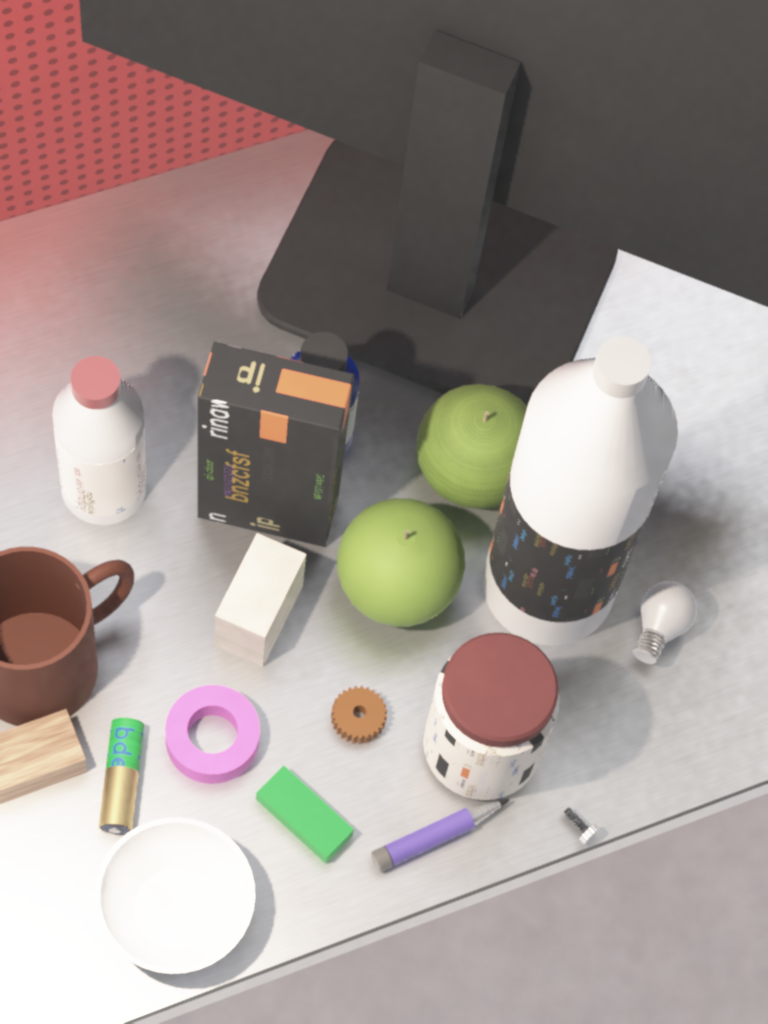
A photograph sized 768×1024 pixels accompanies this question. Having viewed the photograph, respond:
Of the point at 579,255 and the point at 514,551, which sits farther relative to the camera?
the point at 579,255

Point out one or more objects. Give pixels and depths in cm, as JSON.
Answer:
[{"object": "battery", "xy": [121, 776], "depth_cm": 151.2}, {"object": "bowl", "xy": [174, 895], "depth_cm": 150.0}]

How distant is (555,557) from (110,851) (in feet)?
1.06

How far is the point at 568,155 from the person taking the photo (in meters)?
1.51

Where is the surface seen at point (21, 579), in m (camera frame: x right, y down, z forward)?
(-0.226, 0.042, 1.520)

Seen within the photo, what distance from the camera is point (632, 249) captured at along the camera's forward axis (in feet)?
5.15

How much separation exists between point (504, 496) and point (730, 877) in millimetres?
828

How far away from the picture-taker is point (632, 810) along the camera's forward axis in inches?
60.94

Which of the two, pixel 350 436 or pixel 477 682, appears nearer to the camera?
pixel 477 682

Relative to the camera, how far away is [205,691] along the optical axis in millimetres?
1541

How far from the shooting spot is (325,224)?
1.70 m

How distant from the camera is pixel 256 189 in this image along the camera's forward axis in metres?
1.72

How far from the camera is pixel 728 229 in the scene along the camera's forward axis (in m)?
1.51

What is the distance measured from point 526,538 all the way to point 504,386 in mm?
212

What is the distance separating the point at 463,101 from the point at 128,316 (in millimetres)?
330

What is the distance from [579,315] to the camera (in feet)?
5.53

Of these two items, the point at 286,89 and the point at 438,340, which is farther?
the point at 438,340

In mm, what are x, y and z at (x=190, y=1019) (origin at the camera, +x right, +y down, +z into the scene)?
(-168, 442, 2122)
